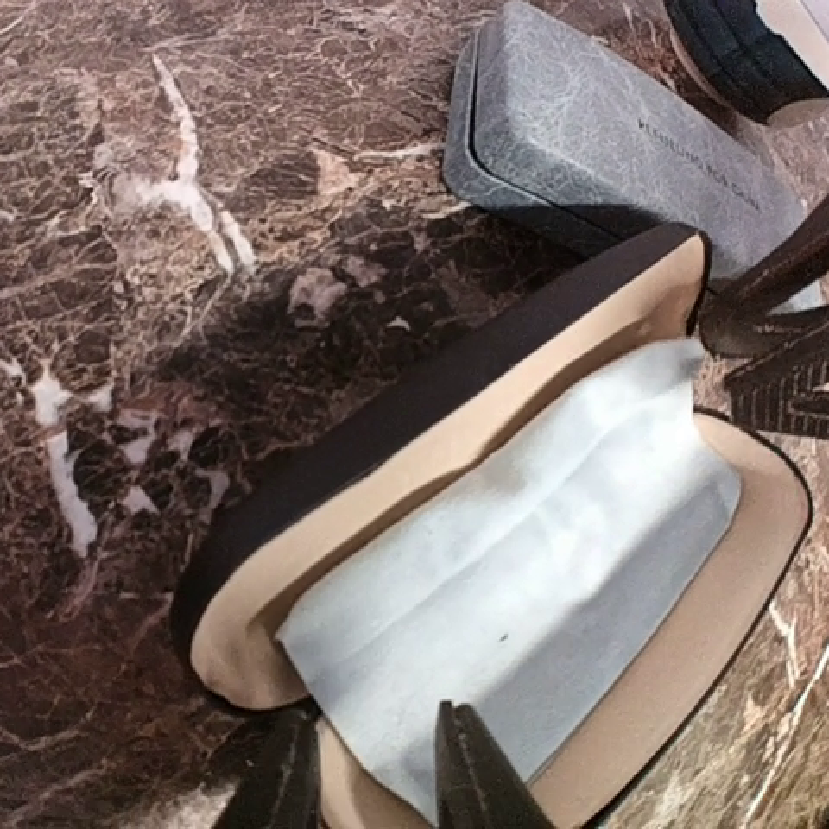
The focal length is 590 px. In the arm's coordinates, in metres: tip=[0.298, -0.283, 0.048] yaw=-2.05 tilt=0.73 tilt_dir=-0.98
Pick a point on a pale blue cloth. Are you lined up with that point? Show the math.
Pale blue cloth: pixel (518, 570)
Where the gripper would land if lowered vertically: (341, 704)
Gap right in the picture: about 0.044 m
Gap up in the picture: about 0.026 m
Picture right, in the arm's axes = (cos(yaw), sin(yaw)) = (cos(-2.05), sin(-2.05)) = (-0.461, -0.887)
Picture up, in the arm's axes = (-sin(yaw), cos(yaw)) = (0.887, -0.461)
Move = gap right * picture right + gap up * picture up = 0.044 * (-0.461, -0.887) + 0.026 * (0.887, -0.461) = (0.003, -0.051) m
New position = tip + move = (0.298, -0.283) + (0.003, -0.051) = (0.301, -0.334) m
Length of the move = sqrt(0.003^2 + (-0.051)^2) = 0.051 m
Lined up (within 0.02 m)? 0.051 >= 0.02, so no
